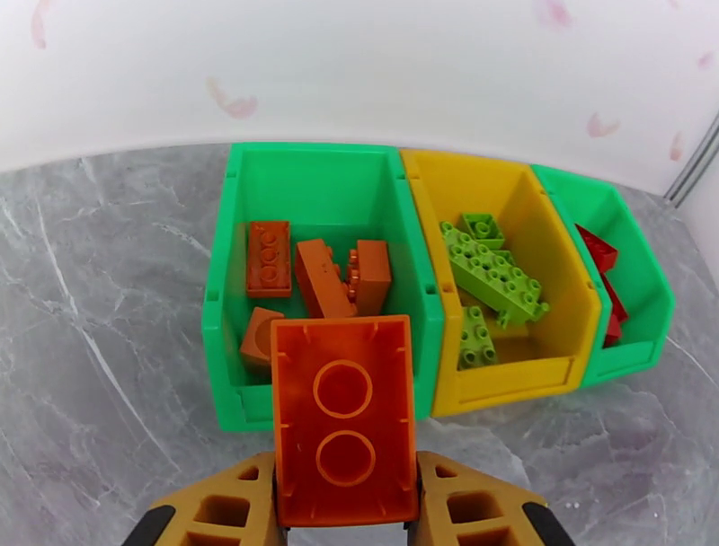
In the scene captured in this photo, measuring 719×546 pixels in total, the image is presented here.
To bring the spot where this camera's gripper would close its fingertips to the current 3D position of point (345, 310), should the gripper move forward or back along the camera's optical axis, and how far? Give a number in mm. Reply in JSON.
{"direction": "forward", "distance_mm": 143}

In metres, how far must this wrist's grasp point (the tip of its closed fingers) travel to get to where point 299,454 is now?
0.02

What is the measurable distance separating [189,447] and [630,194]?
0.65 metres

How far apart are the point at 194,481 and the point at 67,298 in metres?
0.18

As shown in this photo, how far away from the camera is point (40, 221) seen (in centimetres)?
27.7

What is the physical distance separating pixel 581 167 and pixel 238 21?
0.50m

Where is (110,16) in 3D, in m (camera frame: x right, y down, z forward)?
(-0.235, -0.265, 0.230)

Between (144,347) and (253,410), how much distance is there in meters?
0.11

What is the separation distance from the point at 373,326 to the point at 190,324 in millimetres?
205

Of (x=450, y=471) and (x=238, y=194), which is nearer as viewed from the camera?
(x=450, y=471)

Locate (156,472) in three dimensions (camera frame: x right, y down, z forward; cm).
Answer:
(-12.1, 11.9, 19.0)

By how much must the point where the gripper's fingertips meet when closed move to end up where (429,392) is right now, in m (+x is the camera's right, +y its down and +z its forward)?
(0.042, 0.011, 0.108)

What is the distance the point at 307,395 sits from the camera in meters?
0.08

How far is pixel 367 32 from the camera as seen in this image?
0.30 meters

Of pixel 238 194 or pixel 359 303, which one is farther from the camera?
pixel 359 303

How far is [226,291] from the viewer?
0.18m

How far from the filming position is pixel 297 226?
11.80 inches

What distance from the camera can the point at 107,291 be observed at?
0.25 m

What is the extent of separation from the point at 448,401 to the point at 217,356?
0.13 metres

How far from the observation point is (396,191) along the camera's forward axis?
9.19 inches

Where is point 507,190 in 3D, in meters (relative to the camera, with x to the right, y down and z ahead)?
(0.136, -0.080, 0.293)

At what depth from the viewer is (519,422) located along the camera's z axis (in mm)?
241

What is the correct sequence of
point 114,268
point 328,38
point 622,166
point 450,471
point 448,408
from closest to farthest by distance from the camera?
point 450,471 → point 448,408 → point 114,268 → point 328,38 → point 622,166

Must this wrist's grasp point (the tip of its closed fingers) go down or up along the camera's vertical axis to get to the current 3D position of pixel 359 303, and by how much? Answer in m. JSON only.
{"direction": "up", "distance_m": 0.036}

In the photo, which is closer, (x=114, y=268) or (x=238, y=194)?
(x=238, y=194)

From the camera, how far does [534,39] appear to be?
0.30 metres

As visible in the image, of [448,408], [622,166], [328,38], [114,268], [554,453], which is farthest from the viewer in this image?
[622,166]
